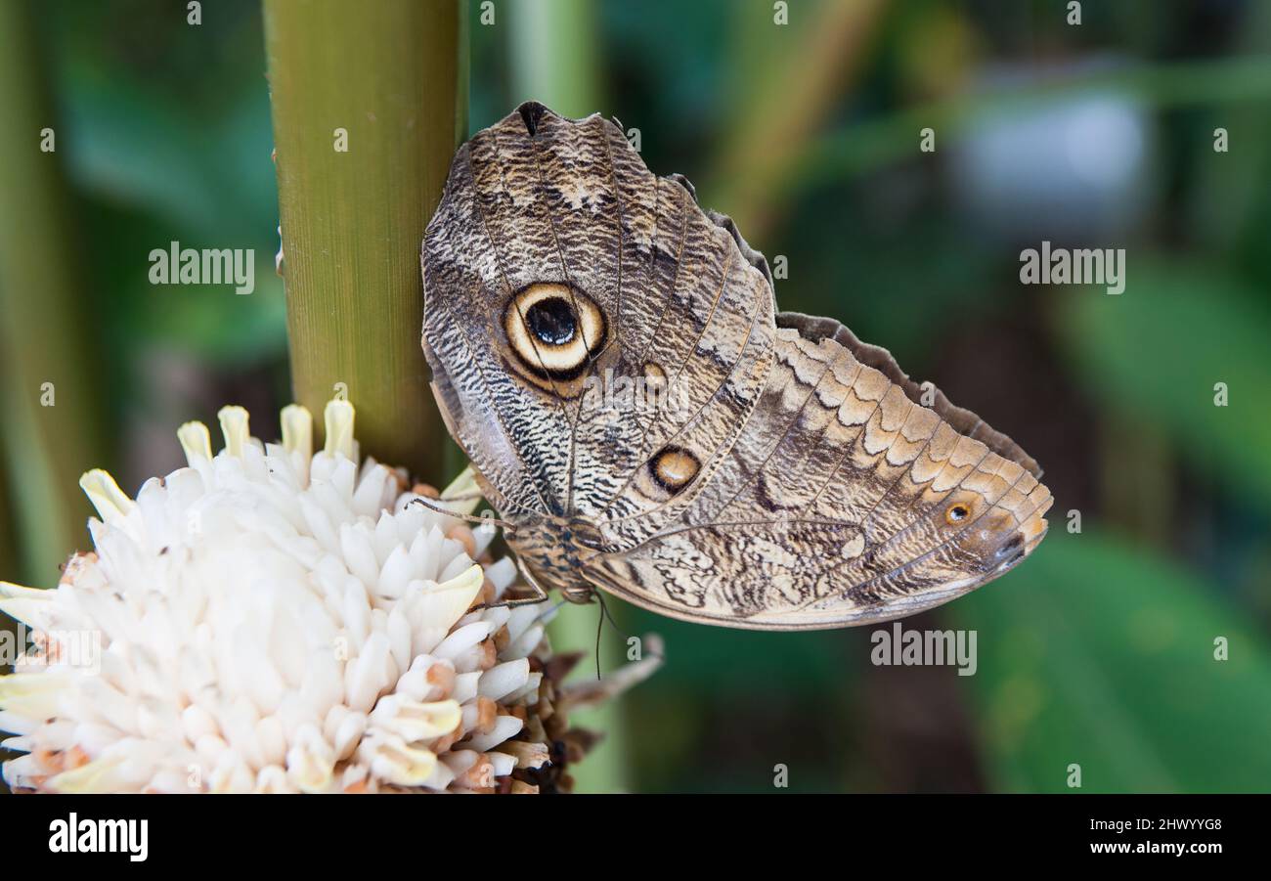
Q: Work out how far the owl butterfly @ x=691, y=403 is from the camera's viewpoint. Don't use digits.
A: nine inches
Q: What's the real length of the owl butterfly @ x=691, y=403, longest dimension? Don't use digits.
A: four inches
